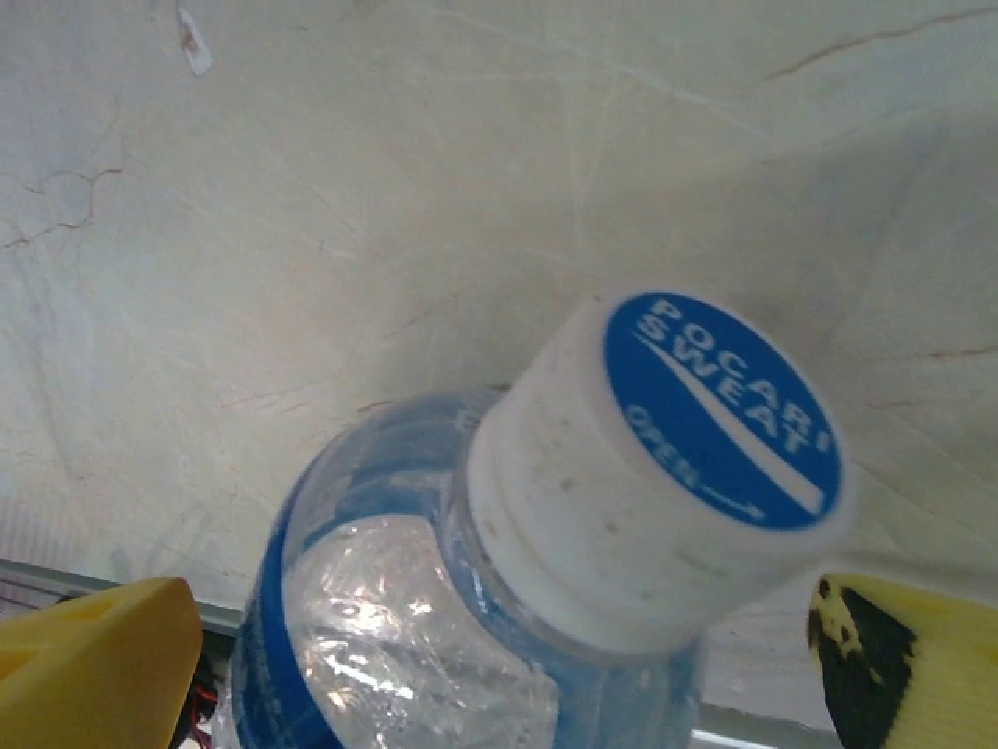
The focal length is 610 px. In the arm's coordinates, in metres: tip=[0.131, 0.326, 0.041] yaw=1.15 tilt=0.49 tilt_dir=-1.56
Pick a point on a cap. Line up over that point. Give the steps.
Cap: pixel (710, 422)
Where the gripper would land: (570, 474)
Error right in the image ~ 0.021 m
Error up in the image ~ 0.051 m
Image right, in the arm's axes = (cos(yaw), sin(yaw)) = (cos(1.15), sin(1.15)) = (0.408, 0.913)
Image up, in the arm's axes = (-sin(yaw), cos(yaw)) = (-0.913, 0.408)
Move = error right * image right + error up * image up = 0.021 * (0.408, 0.913) + 0.051 * (-0.913, 0.408) = (-0.038, 0.040) m
Goal = tip + move = (0.131, 0.326) + (-0.038, 0.040) = (0.093, 0.366) m
Distance to move = sqrt((-0.038)**2 + 0.040**2) = 0.055 m
Lined up to begin with (within 0.02 m)? 0.055 >= 0.02, so no
